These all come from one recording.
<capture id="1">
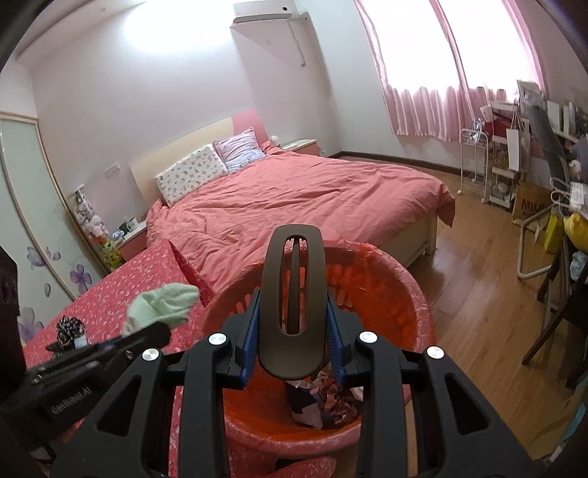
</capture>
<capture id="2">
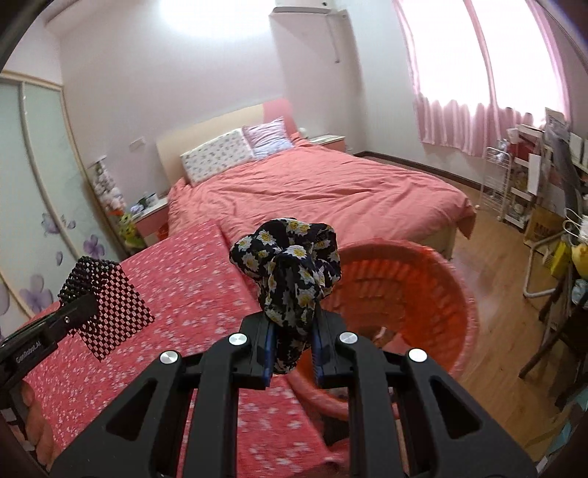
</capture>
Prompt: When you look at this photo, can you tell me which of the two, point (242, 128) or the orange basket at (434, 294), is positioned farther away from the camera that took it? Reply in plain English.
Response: That would be point (242, 128).

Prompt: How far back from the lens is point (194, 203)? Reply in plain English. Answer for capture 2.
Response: It's about 1.46 m away.

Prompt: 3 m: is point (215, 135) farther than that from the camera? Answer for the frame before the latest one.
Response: nope

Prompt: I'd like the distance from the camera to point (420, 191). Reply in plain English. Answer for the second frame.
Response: Roughly 0.92 m.

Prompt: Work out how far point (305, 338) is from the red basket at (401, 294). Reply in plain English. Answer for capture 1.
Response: Approximately 0.17 m.

